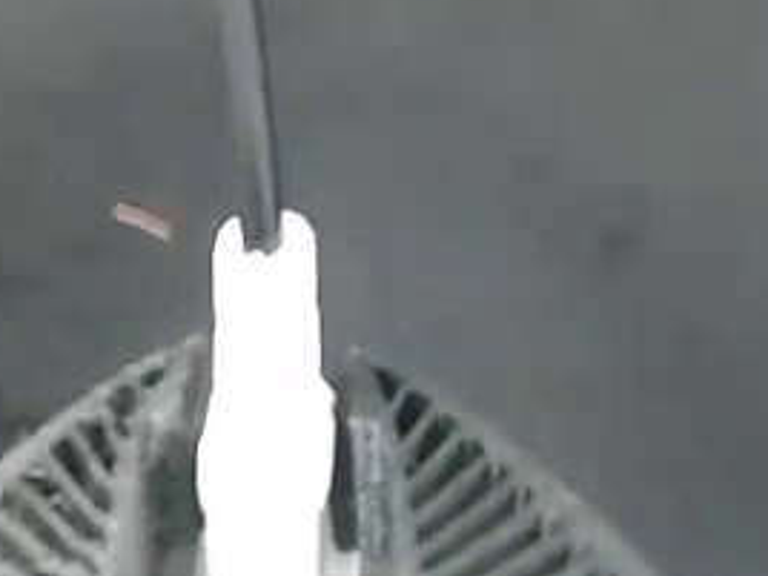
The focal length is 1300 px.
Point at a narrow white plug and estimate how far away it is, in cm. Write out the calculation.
Location: (262, 405)
Edges: (197, 477), (337, 486)
Apparent size = sqrt((337 - 197)^2 + (486 - 477)^2) = 140 px
Physical size: about 1.3 cm
Distance from the camera = focal length * physical size / apparent size = 1300 * 1.3 / 140 = 12.1 cm
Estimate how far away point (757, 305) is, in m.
0.27
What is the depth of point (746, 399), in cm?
26.3
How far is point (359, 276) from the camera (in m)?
0.26
